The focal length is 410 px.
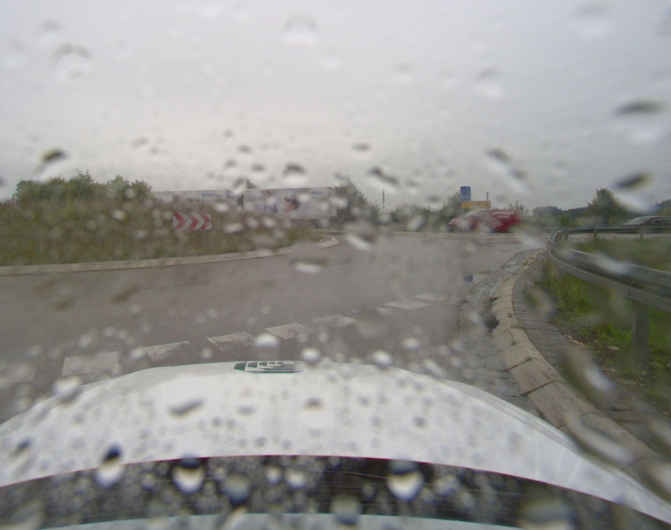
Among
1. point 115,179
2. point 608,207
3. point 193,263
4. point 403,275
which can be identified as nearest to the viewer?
point 403,275

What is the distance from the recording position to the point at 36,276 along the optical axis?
8798mm

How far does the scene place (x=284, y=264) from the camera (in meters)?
11.3

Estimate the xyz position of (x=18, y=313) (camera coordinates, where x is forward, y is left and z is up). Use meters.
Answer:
(5.50, 4.67, -0.75)

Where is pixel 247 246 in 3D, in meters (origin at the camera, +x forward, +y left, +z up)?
(13.97, 3.11, 0.64)

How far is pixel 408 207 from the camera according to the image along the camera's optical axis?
4798 centimetres

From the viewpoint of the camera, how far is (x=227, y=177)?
44.1 feet

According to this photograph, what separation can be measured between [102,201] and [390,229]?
24.7 metres

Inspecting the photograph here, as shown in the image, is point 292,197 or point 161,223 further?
point 292,197

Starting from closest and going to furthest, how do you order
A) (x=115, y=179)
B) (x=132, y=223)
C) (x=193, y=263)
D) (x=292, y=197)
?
(x=193, y=263) < (x=132, y=223) < (x=115, y=179) < (x=292, y=197)

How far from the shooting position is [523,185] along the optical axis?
26.1m

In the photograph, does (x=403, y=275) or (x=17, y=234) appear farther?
(x=17, y=234)

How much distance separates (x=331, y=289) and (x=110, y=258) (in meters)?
6.69

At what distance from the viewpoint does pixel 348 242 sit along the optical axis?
66.2ft

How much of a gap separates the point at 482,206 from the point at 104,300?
24.4m

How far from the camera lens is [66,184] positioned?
1773cm

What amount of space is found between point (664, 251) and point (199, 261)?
15.9 meters

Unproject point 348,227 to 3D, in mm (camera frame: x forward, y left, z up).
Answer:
(37724, -868, 3470)

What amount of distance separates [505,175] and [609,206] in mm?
24964

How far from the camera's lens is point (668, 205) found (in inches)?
1888

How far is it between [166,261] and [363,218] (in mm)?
33147

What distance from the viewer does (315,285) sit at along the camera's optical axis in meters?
8.18
